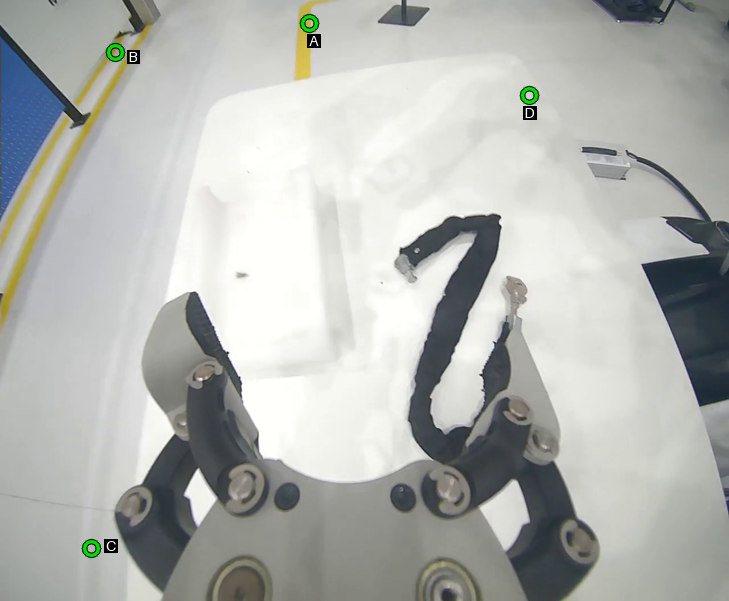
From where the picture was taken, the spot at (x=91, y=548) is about 0.78 meters away.
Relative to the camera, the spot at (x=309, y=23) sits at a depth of 1.89 meters.
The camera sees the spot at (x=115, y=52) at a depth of 2.23 meters.
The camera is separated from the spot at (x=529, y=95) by 0.42 meters.
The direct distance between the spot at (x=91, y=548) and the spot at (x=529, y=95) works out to 1.66 meters.
